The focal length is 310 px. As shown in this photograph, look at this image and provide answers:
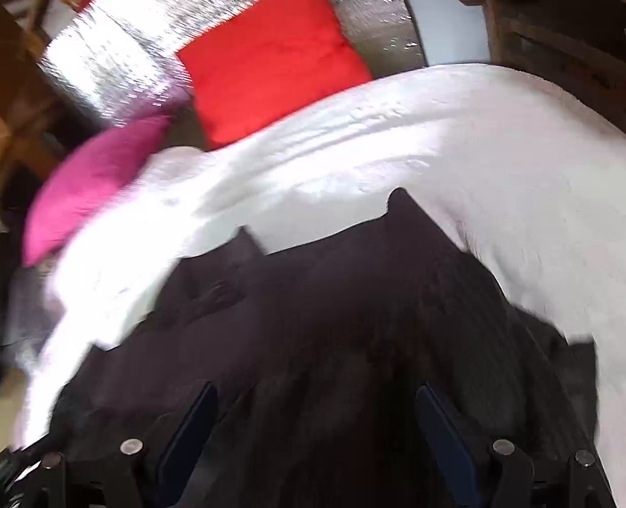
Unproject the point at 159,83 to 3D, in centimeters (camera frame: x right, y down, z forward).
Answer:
(-45.6, -53.6, 75.8)

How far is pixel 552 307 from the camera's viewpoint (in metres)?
0.155

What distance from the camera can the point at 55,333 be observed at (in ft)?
1.714

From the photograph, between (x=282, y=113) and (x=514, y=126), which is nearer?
(x=514, y=126)

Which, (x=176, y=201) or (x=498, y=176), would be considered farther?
(x=176, y=201)

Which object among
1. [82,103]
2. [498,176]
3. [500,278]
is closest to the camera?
[500,278]

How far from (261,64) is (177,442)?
2.408ft

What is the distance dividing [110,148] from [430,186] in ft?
2.071

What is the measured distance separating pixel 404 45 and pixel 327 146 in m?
0.596

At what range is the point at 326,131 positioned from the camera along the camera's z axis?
1.412 ft

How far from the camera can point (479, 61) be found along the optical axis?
727 millimetres

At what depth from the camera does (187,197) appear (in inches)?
19.34

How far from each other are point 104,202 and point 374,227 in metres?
0.528

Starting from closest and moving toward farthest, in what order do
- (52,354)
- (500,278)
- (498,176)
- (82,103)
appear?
(500,278), (498,176), (52,354), (82,103)

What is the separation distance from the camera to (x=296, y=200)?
13.38 inches

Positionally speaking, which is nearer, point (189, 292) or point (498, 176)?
point (498, 176)

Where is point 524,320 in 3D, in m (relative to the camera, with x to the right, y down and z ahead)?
(0.126, 0.035, 0.150)

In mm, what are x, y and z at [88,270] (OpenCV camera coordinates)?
(-483, 18, 541)

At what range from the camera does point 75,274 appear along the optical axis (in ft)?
1.820

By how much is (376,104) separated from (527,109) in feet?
0.746

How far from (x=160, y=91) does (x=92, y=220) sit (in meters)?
0.498

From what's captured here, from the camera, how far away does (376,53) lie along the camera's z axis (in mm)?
724

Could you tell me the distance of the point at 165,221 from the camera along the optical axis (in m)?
0.482
